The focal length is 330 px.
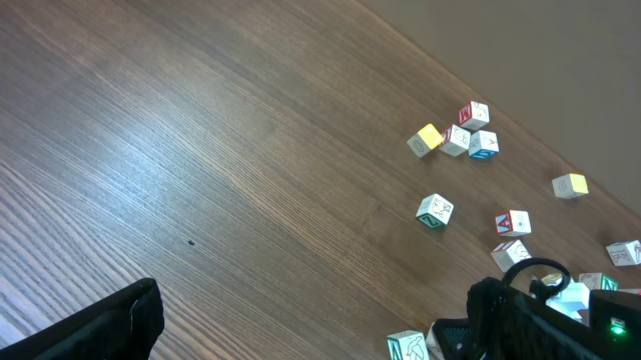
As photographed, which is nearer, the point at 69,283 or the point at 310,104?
the point at 69,283

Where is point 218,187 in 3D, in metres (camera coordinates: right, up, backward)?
(-0.115, -0.007, -0.369)

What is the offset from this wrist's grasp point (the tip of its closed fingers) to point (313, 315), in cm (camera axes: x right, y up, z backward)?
(-0.6, -11.1, -25.4)

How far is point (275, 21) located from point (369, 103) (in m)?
0.183

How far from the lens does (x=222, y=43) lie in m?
0.438

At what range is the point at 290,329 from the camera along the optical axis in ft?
1.110

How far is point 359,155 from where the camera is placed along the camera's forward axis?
0.434 metres

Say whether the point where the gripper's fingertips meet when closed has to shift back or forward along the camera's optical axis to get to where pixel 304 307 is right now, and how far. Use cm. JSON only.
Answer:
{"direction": "forward", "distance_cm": 25.4}

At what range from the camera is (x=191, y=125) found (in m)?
0.385

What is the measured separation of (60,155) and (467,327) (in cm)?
45.9

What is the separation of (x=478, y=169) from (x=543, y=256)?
153 millimetres

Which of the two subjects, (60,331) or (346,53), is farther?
(346,53)

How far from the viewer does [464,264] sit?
0.422 meters

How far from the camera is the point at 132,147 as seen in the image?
1.173ft

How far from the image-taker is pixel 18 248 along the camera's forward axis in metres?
0.299

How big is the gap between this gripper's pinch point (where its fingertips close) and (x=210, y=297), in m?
0.271

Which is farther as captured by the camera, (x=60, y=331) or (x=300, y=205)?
(x=300, y=205)

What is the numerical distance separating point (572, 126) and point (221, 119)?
1.725 ft

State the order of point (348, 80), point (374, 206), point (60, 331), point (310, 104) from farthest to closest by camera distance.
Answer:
1. point (348, 80)
2. point (310, 104)
3. point (374, 206)
4. point (60, 331)

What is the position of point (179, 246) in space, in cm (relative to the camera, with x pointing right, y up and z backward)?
(-14.6, -6.8, -33.7)

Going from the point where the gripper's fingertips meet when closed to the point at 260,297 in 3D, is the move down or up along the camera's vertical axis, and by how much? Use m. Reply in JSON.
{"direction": "down", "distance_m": 0.089}

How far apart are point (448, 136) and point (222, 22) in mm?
353

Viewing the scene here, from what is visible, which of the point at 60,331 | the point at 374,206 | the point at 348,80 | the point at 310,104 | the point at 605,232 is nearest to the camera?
the point at 60,331

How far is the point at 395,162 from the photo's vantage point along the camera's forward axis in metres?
0.447

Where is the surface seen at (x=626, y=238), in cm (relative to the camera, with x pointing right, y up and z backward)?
(49.6, -9.4, -52.2)

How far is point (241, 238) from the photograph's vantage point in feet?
1.169

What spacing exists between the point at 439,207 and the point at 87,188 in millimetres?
396
